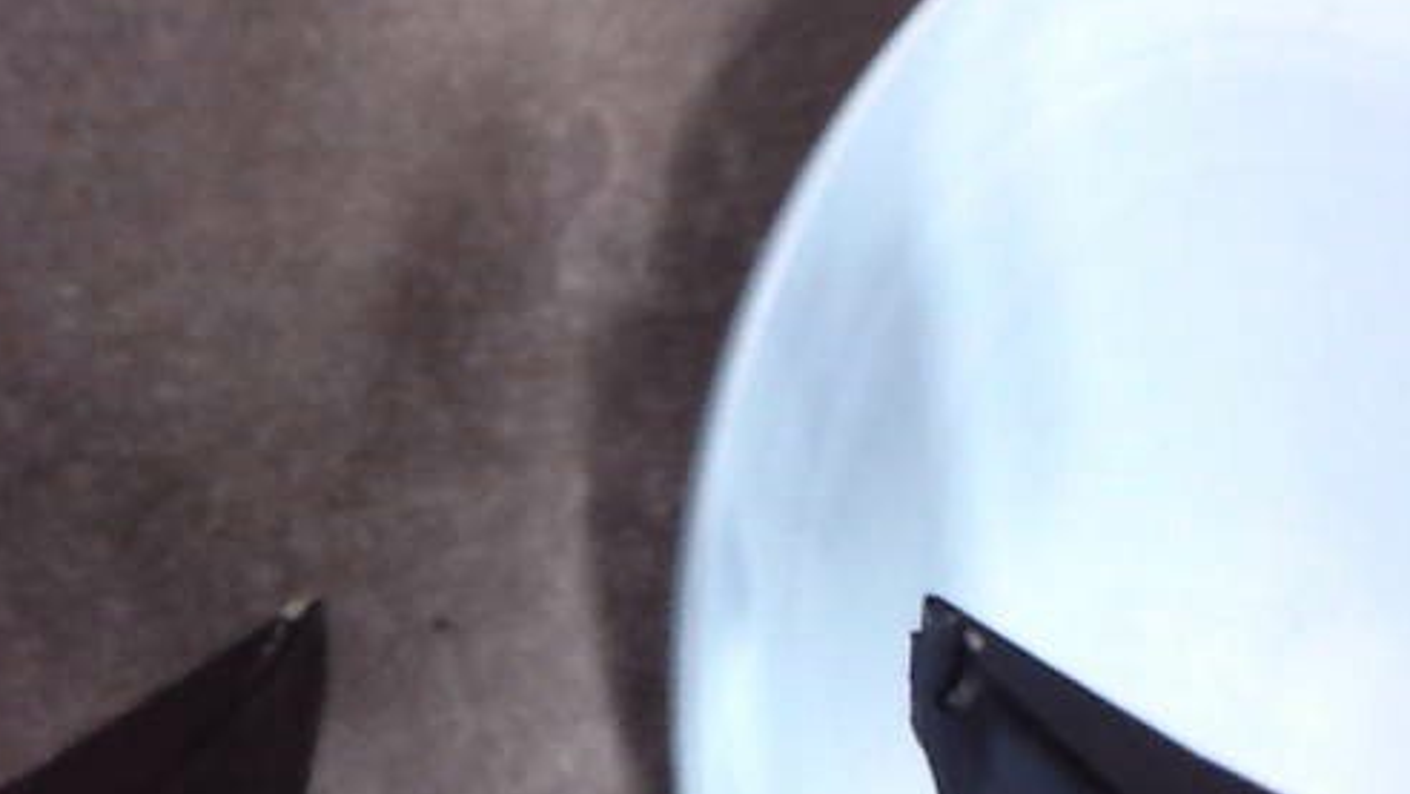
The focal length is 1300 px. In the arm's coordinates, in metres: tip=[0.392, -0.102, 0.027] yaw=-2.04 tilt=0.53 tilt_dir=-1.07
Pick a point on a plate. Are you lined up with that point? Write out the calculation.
Plate: at (1121, 354)
Spot straight below the gripper: (578, 631)
Offset right in the image ≈ 0.070 m
Offset up in the image ≈ 0.032 m
Image right, in the arm's axes = (cos(yaw), sin(yaw)) = (cos(-2.04), sin(-2.04)) = (-0.452, -0.892)
Image up, in the arm's axes = (-sin(yaw), cos(yaw)) = (0.892, -0.452)
Move = offset right × image right + offset up × image up = 0.070 × (-0.452, -0.892) + 0.032 × (0.892, -0.452) = (-0.003, -0.077) m
New position = tip + move = (0.392, -0.102) + (-0.003, -0.077) = (0.389, -0.179) m
Distance to move = √((-0.003)² + (-0.077)²) = 0.077 m
Lined up (within 0.02 m)? 0.077 ≥ 0.02, so no
